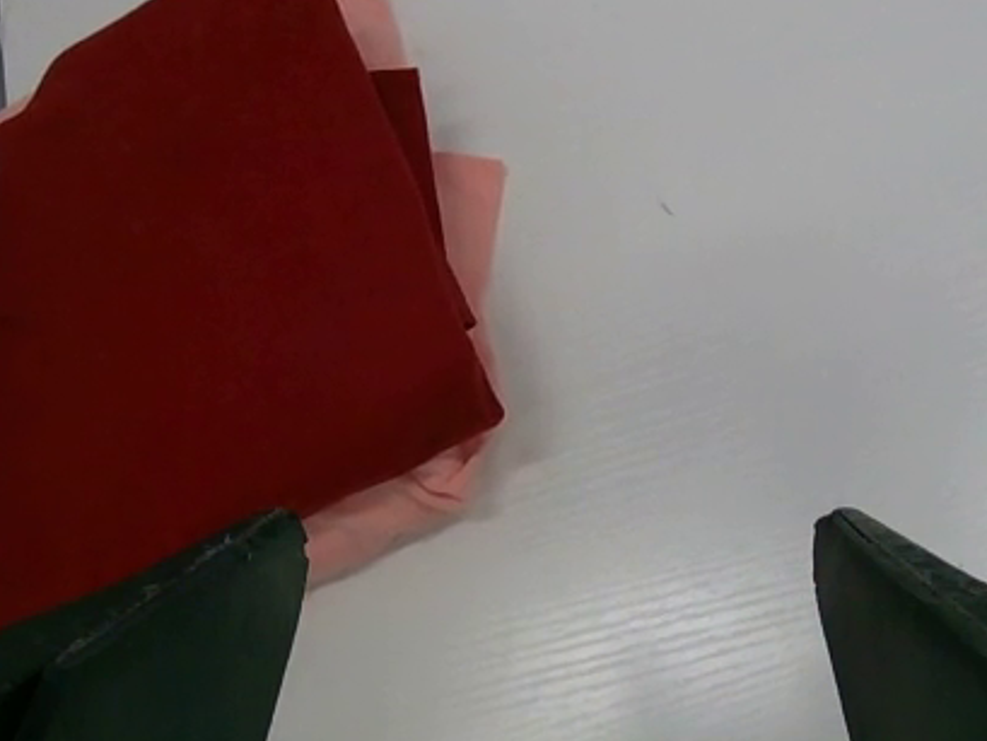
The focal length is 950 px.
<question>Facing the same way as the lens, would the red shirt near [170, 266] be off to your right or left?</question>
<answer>Left</answer>
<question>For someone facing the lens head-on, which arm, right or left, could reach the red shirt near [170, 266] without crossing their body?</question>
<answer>Right</answer>
